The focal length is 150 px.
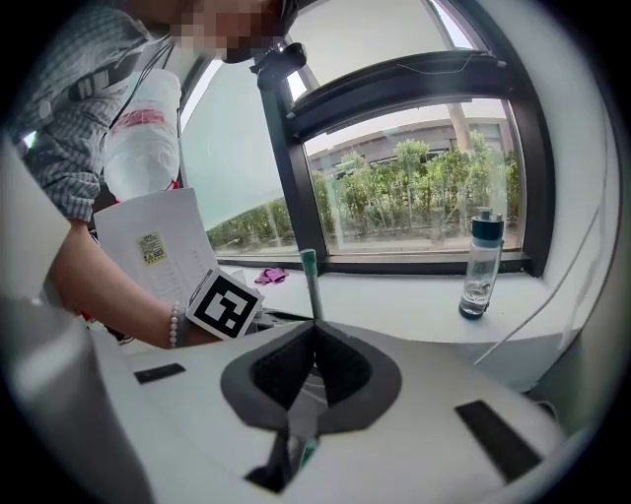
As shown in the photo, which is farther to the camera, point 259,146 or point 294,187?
point 259,146

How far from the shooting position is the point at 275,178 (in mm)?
728

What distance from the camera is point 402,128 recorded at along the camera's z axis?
1.331ft

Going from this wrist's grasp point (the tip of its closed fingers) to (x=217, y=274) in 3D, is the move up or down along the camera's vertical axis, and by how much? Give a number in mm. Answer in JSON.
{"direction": "up", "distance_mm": 29}

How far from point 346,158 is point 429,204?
1.226 feet

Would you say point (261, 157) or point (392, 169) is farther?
point (261, 157)

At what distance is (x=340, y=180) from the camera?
60.2cm

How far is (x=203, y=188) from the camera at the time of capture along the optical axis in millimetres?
1149

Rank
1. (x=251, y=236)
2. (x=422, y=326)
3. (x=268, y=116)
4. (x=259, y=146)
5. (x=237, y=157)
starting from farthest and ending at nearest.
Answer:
(x=251, y=236) → (x=237, y=157) → (x=259, y=146) → (x=268, y=116) → (x=422, y=326)

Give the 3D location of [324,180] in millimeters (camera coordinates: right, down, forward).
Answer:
(40, -319, 632)

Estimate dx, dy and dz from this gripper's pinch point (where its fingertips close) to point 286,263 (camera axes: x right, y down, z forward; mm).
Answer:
(-158, 14, 714)

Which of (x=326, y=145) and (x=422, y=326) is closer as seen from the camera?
(x=422, y=326)

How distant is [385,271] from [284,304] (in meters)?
0.405

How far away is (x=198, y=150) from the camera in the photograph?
0.998 meters

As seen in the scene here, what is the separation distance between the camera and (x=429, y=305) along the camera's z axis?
0.343 meters

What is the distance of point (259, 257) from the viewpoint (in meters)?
1.001

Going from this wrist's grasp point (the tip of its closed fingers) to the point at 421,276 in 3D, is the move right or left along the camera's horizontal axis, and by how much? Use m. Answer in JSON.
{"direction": "right", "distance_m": 0.391}

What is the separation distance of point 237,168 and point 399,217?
3.253 feet

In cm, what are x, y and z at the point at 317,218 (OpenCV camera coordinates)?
(0.9, -15.3, 67.3)

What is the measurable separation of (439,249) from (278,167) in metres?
0.728

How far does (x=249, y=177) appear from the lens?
817mm

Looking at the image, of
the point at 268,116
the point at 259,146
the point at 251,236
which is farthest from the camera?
the point at 251,236

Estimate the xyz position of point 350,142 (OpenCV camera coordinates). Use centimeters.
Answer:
(14.0, -44.3, 51.7)

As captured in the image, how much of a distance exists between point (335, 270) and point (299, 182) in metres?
0.407

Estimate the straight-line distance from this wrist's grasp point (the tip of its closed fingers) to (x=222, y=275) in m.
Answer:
0.103

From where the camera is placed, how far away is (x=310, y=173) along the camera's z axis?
2.050 ft

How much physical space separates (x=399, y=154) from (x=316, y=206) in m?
0.404
